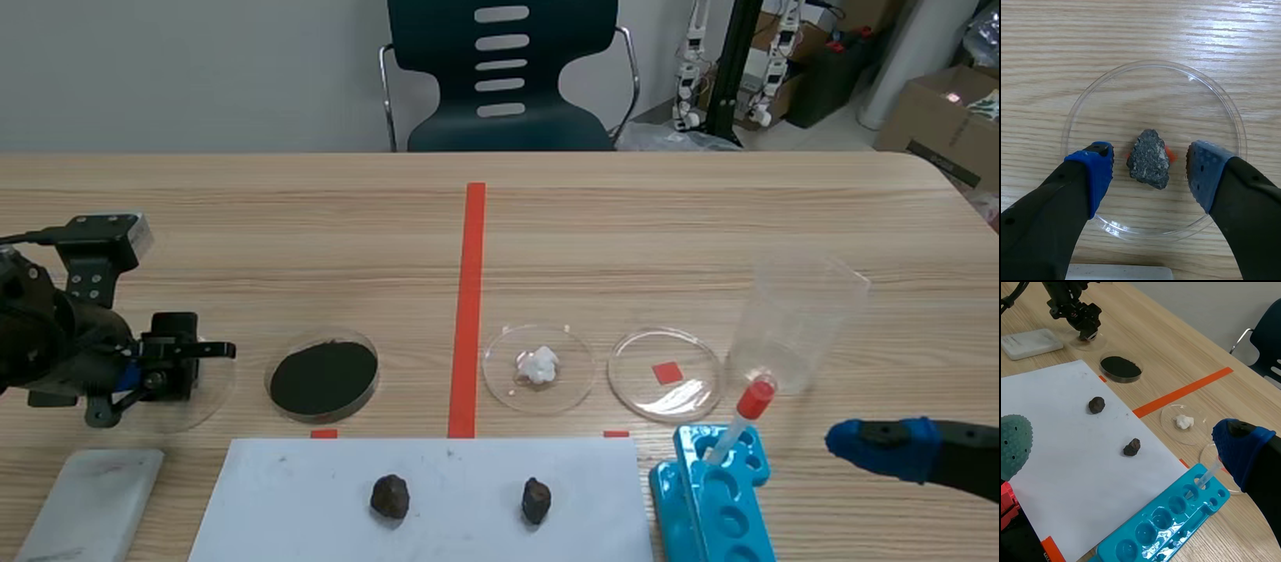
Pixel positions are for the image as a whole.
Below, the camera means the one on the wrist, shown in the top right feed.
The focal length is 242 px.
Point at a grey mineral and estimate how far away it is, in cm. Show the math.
Pixel: (1150, 159)
Edges: (1142, 182), (1159, 137)
Size in the image = sqrt((1159 - 1142)**2 + (182 - 137)**2) = 48 px
Real size ~ 2.2 cm
Distance from the camera = focal length * real size / size in the image = 242 * 2.2 / 48 = 11.1 cm
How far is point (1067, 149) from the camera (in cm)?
12.9
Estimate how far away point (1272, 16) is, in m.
0.118
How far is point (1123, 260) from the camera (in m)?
0.137
